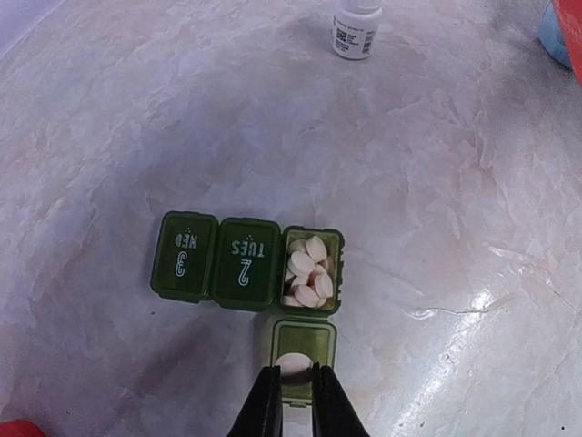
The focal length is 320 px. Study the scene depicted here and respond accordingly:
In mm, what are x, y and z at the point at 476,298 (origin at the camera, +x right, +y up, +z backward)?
(104, -45, -158)

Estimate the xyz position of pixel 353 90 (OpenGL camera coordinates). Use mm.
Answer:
(42, 87, -205)

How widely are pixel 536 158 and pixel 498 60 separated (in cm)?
10.4

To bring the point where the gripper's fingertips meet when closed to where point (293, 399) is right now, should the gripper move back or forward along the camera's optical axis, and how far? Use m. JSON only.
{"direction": "forward", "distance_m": 0.036}

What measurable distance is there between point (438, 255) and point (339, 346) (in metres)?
0.07

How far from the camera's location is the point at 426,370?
146 mm

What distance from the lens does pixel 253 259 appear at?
5.58 inches

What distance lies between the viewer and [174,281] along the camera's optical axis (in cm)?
13.7

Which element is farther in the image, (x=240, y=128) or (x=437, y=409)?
(x=240, y=128)

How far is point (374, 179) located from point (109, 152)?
0.568ft

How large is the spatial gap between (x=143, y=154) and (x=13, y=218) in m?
0.12

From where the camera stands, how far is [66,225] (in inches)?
6.85

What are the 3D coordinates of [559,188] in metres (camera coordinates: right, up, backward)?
(0.199, 0.022, -0.181)

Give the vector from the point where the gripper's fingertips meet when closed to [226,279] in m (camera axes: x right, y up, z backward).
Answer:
(-0.030, 0.024, -0.045)

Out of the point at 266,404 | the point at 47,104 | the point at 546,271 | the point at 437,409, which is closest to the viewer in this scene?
the point at 266,404

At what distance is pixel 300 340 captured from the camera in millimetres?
136

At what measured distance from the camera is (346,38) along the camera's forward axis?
0.20m

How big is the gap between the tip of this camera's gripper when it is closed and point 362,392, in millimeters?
70

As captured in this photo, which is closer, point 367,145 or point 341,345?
point 341,345

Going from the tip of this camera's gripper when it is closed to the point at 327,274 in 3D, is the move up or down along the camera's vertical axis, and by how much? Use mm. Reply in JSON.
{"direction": "up", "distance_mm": 25}

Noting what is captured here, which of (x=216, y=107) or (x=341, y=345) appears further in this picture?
(x=216, y=107)

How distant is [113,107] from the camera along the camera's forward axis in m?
0.20

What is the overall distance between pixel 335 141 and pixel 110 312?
0.17 metres

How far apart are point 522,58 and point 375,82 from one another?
0.573 feet

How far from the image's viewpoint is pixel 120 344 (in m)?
0.15

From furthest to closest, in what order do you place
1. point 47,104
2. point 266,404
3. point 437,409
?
point 47,104 → point 437,409 → point 266,404

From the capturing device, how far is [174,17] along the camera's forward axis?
240 mm
